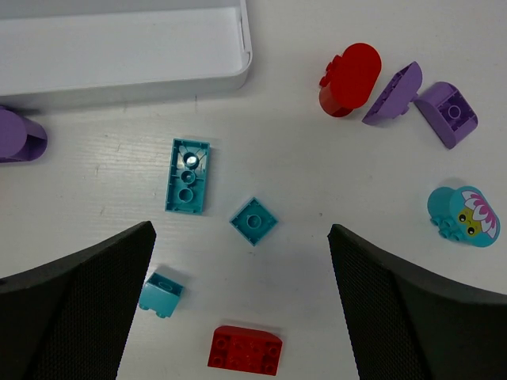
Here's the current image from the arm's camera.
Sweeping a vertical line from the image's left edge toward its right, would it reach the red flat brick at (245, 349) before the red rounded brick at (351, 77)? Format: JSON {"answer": "yes"}
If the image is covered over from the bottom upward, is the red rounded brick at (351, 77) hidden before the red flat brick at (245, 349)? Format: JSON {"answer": "no"}
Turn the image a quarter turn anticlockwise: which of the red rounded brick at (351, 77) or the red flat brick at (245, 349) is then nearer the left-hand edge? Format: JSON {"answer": "the red rounded brick"}
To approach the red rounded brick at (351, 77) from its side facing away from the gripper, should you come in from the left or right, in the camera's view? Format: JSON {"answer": "right"}
